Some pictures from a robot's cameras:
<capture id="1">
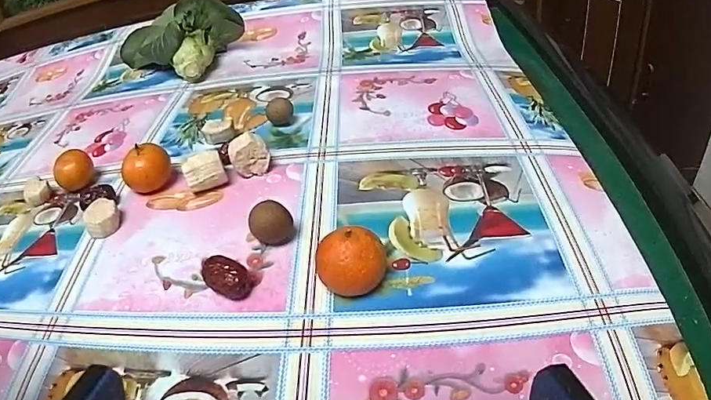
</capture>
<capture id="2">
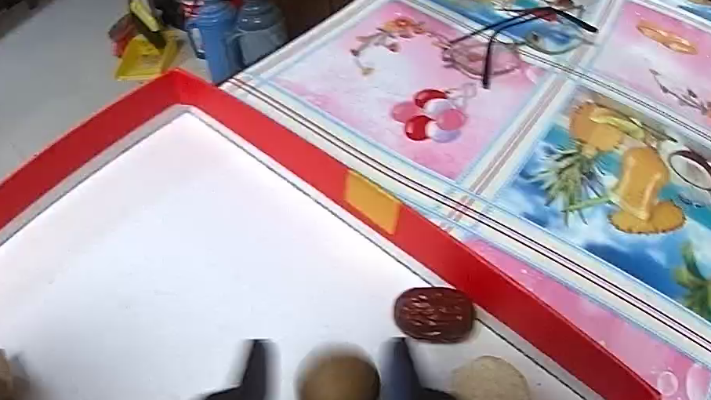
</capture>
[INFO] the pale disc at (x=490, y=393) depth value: 0.137 metres
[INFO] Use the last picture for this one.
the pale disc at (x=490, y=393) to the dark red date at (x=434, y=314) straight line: 0.033 metres
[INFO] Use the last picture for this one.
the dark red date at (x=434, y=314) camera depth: 0.157 metres
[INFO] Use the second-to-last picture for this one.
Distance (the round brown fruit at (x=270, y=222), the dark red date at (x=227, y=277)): 0.040 metres
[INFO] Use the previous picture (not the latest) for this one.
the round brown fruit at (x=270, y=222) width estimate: 0.026 metres
